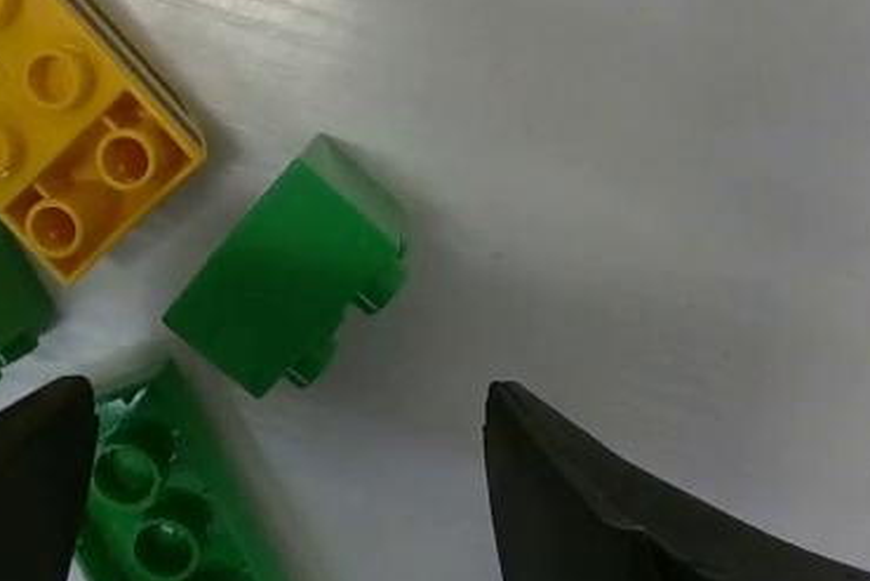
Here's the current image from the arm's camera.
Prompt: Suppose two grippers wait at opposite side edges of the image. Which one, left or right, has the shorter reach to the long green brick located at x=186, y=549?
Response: left

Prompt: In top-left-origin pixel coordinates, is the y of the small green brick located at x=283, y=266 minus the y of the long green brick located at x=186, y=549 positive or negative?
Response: negative

